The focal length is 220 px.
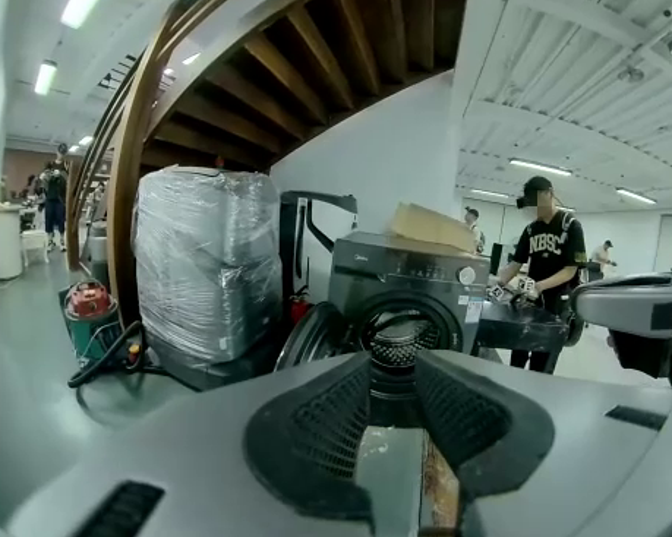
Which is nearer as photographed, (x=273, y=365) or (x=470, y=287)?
(x=470, y=287)

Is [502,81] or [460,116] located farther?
[460,116]

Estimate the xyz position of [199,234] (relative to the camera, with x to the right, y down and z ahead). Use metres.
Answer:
(-0.565, -0.126, 0.879)

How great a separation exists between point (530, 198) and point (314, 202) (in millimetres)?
1419

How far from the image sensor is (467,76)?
129.8cm

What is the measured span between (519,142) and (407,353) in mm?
3671

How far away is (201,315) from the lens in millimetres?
934

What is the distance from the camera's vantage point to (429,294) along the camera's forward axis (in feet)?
2.395

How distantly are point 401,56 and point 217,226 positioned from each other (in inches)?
67.79

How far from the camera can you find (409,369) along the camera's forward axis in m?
0.908

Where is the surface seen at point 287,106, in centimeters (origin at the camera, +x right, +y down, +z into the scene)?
(-44.8, -127.9, 154.1)

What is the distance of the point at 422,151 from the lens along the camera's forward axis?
165.2 cm

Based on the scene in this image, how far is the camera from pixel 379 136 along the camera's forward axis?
1735 mm

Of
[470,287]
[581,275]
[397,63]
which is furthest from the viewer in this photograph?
[397,63]

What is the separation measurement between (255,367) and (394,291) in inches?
31.37

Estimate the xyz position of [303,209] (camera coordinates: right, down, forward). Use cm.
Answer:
(-23.8, -41.3, 157.2)

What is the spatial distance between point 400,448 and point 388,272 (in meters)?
0.780

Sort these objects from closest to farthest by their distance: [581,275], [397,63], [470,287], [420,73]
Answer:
1. [470,287]
2. [581,275]
3. [397,63]
4. [420,73]

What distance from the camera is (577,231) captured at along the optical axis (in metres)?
0.781

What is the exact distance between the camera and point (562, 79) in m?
0.902

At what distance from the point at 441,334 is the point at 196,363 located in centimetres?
108.3

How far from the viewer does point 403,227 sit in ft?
4.222
